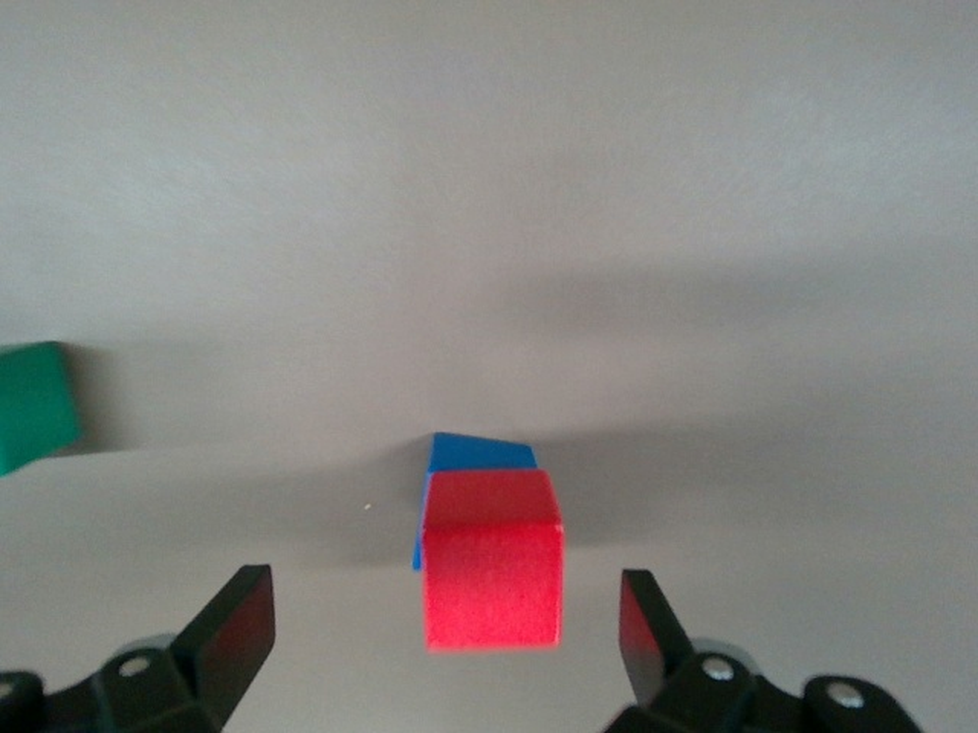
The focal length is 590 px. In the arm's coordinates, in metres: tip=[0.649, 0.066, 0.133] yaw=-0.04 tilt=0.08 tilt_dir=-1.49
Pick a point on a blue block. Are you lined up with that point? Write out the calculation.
Blue block: at (479, 454)
Going straight down, the gripper lands at: (459, 511)
Gap right in the picture ≈ 0.007 m
Gap up in the picture ≈ -0.003 m
Picture right, in the arm's axes = (cos(yaw), sin(yaw)) = (cos(-0.04), sin(-0.04)) = (0.999, -0.040)
Picture up, in the arm's axes = (-sin(yaw), cos(yaw)) = (0.040, 0.999)
Move = gap right × picture right + gap up × picture up = 0.007 × (0.999, -0.040) + (-0.003) × (0.040, 0.999) = (0.007, -0.003) m
Goal = tip + move = (0.649, 0.066) + (0.007, -0.003) = (0.656, 0.063) m
Length of the move = √(0.007² + (-0.003)²) = 0.008 m
Lined up (within 0.02 m)? 0.008 < 0.02, so yes
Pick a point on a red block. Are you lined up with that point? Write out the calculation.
Red block: at (492, 581)
Going straight down, the gripper lands at: (459, 511)
Gap right in the picture ≈ 0.012 m
Gap up in the picture ≈ -0.022 m
Picture right, in the arm's axes = (cos(yaw), sin(yaw)) = (cos(-0.04), sin(-0.04)) = (0.999, -0.040)
Picture up, in the arm's axes = (-sin(yaw), cos(yaw)) = (0.040, 0.999)
Move = gap right × picture right + gap up × picture up = 0.012 × (0.999, -0.040) + (-0.022) × (0.040, 0.999) = (0.011, -0.022) m
Goal = tip + move = (0.649, 0.066) + (0.011, -0.022) = (0.660, 0.044) m
Length of the move = √(0.011² + (-0.022)²) = 0.025 m
Lined up (within 0.02 m)? 0.025 ≥ 0.02, so no
